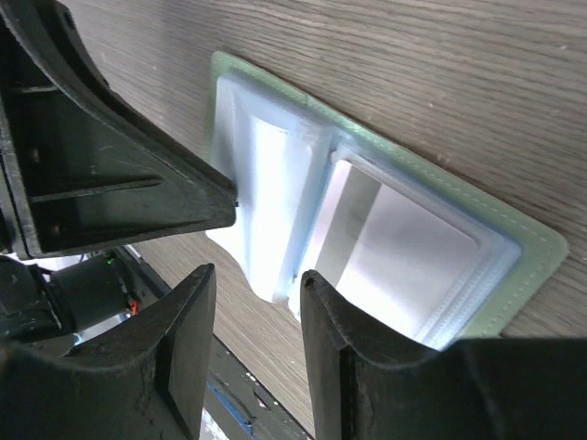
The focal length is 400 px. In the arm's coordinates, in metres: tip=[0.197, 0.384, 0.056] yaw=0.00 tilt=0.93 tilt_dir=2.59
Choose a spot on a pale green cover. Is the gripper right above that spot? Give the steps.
Pale green cover: pixel (543, 245)
Where the gripper would land: (319, 247)
Error right in the picture ~ 0.075 m
Error up in the picture ~ 0.027 m
Picture right, in the arm's axes = (cos(yaw), sin(yaw)) = (cos(0.00), sin(0.00)) = (1.000, 0.000)
Picture up, in the arm's axes = (-sin(yaw), cos(yaw)) = (0.000, 1.000)
Move = error right * picture right + error up * picture up = 0.075 * (1.000, 0.000) + 0.027 * (0.000, 1.000) = (0.075, 0.027) m
Target = tip + move = (0.197, 0.384) + (0.075, 0.027) = (0.272, 0.411) m
Distance to move = sqrt(0.075**2 + 0.027**2) = 0.080 m
Lined up (within 0.02 m)? 0.080 >= 0.02, so no
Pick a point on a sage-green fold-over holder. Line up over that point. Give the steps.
Sage-green fold-over holder: pixel (355, 213)
Where the gripper would land: (319, 247)
Error right in the picture ~ 0.017 m
Error up in the picture ~ 0.021 m
Picture right, in the arm's axes = (cos(yaw), sin(yaw)) = (cos(0.00), sin(0.00)) = (1.000, 0.000)
Picture up, in the arm's axes = (-sin(yaw), cos(yaw)) = (0.000, 1.000)
Move = error right * picture right + error up * picture up = 0.017 * (1.000, 0.000) + 0.021 * (0.000, 1.000) = (0.017, 0.021) m
Target = tip + move = (0.197, 0.384) + (0.017, 0.021) = (0.214, 0.405) m
Distance to move = sqrt(0.017**2 + 0.021**2) = 0.027 m
Lined up to begin with (within 0.02 m)? 0.027 >= 0.02, so no
